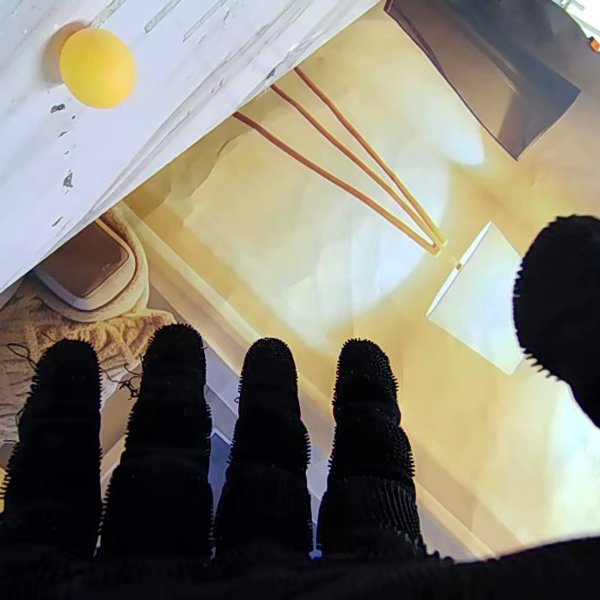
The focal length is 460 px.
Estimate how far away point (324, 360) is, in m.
0.606
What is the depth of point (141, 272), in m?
0.566
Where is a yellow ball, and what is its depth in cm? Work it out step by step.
Position in the image: (96, 63)
Edge pixels: (72, 93), (122, 42)
Apparent span = √((122 − 72)² + (93 − 42)²) = 71 px
Physical span ≈ 3.9 cm
Depth = focal length × physical span / apparent span = 460 × 3.9 / 71 = 25.3 cm
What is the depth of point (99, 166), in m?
0.395
